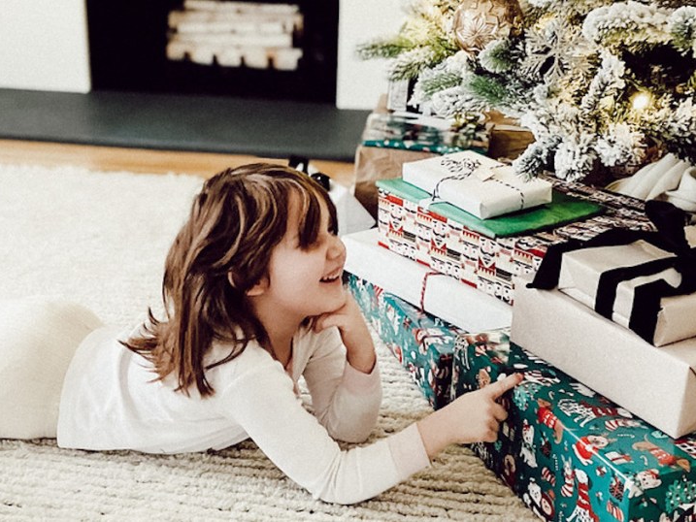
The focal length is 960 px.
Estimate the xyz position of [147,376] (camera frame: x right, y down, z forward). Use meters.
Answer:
(-0.26, 0.15, 1.24)

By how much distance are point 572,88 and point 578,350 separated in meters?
0.36

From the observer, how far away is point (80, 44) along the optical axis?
318 centimetres

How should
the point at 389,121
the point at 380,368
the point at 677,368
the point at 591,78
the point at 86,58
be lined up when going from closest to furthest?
the point at 677,368 < the point at 591,78 < the point at 380,368 < the point at 389,121 < the point at 86,58

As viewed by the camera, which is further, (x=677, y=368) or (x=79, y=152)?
(x=79, y=152)

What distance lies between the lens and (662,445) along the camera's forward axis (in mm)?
1063

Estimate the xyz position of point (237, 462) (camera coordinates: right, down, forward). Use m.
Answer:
(-0.15, 0.28, 1.31)

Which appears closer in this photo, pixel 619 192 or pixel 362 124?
pixel 619 192

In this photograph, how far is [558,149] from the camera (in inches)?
49.6

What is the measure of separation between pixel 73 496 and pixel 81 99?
215 centimetres

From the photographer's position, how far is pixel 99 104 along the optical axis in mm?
3092

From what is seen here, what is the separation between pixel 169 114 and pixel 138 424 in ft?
6.15

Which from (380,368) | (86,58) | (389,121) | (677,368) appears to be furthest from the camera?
(86,58)

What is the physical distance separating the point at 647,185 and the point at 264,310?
709mm

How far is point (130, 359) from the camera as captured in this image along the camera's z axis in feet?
4.19

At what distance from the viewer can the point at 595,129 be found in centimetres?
126

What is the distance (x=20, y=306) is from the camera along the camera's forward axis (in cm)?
140

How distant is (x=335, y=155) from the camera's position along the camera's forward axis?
2.66 metres

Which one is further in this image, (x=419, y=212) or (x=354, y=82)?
(x=354, y=82)

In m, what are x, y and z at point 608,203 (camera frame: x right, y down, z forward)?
(0.40, -0.09, 1.50)

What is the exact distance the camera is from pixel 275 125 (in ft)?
9.48

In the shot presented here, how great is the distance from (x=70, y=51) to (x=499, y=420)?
246 centimetres

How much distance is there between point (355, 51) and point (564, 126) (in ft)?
1.91
